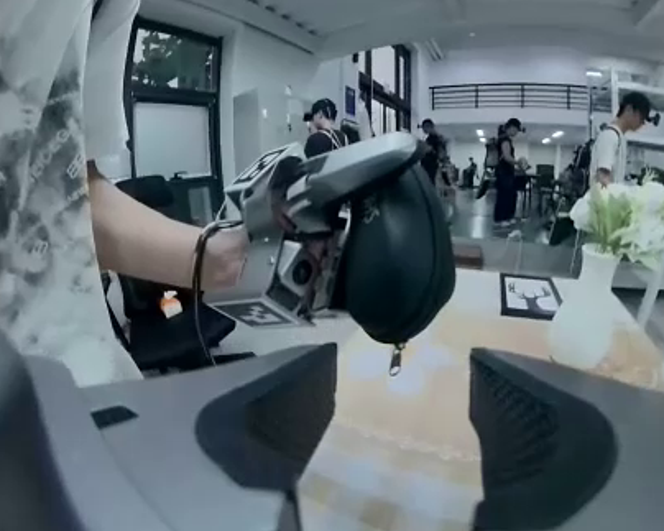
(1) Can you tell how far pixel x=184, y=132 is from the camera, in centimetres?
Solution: Estimated at 213.9 cm.
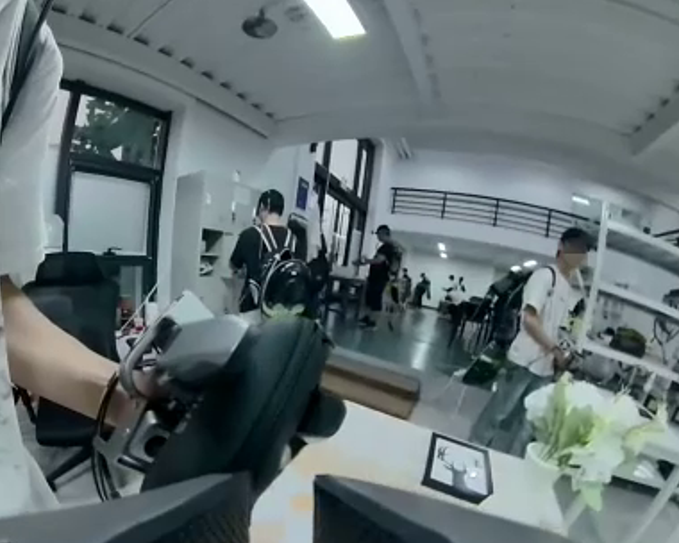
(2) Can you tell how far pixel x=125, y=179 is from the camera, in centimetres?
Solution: Estimated at 199.6 cm.
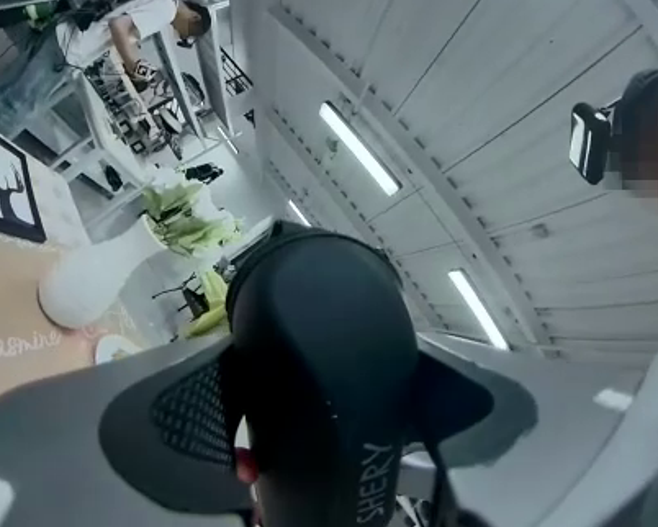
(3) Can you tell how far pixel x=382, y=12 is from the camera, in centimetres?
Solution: Estimated at 129.5 cm.
